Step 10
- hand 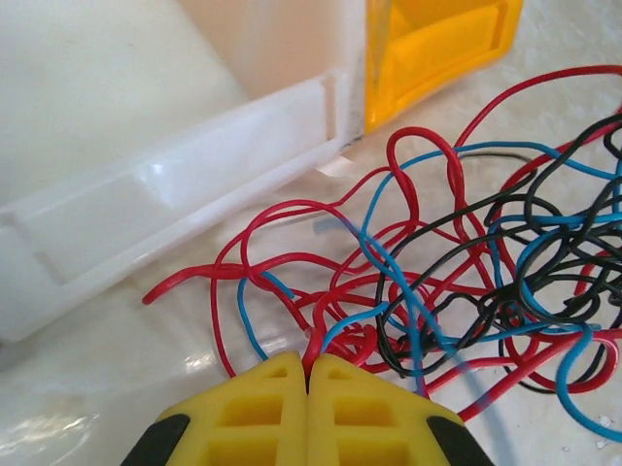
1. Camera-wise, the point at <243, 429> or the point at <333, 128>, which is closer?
point at <243, 429>
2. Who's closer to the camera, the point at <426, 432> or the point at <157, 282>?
point at <426, 432>
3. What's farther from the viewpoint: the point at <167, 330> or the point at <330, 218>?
point at <330, 218>
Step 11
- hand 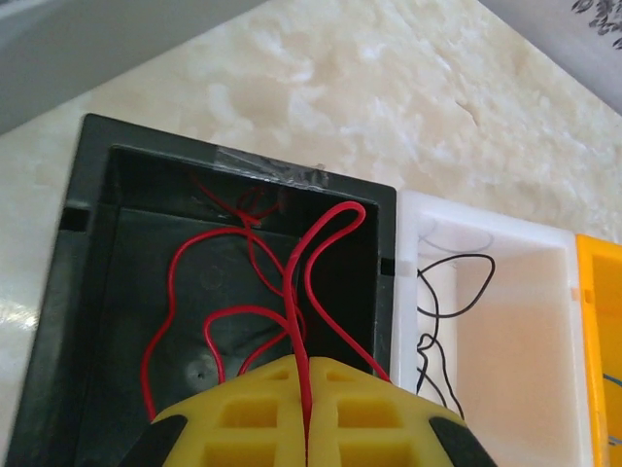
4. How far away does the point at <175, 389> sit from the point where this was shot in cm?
18.5
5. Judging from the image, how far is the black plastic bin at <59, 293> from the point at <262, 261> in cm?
11.5
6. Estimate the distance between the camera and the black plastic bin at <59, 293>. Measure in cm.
10.8
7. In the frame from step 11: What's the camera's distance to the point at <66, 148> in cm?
18.5
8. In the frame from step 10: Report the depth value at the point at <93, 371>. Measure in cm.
11.0
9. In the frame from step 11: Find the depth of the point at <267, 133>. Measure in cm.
23.1
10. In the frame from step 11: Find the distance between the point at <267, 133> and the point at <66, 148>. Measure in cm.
10.6
